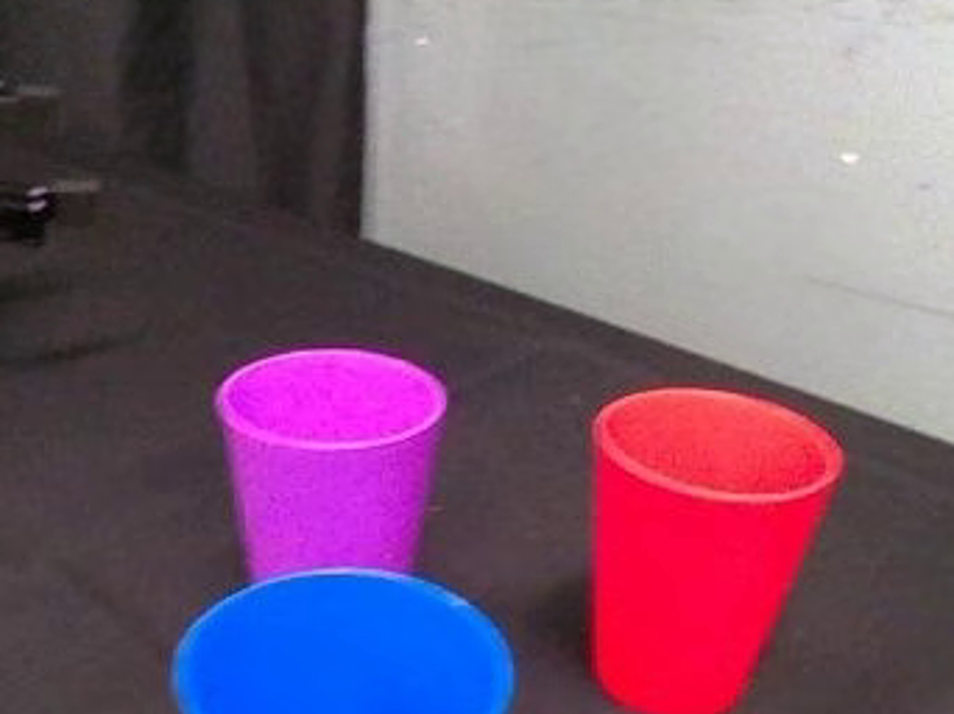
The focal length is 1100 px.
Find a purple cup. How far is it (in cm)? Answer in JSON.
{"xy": [330, 422], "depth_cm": 34.8}
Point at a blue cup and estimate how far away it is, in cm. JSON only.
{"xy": [341, 690], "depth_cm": 24.5}
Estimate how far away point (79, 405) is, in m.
0.487
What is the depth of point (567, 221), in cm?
93.1
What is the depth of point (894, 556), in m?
0.402
